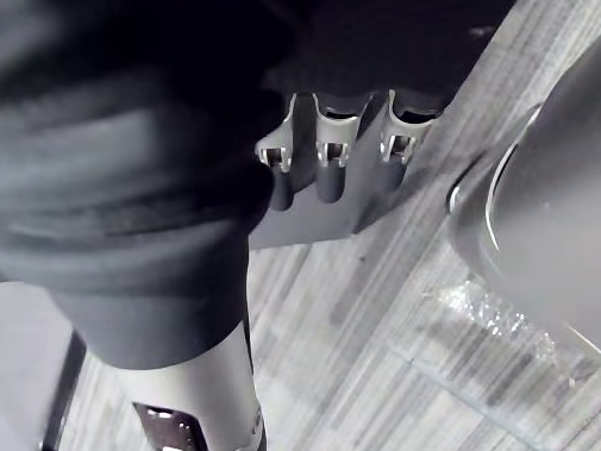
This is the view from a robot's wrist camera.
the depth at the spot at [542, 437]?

Estimated at 563 mm.

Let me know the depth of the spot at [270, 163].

Its depth is about 158 mm.

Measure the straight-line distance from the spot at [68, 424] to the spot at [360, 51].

It's about 1492 mm.

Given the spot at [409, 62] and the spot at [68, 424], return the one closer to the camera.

The spot at [409, 62] is closer to the camera.

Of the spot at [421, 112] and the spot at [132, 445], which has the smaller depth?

The spot at [421, 112] is nearer.

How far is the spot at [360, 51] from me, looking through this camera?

The depth is 71 mm.

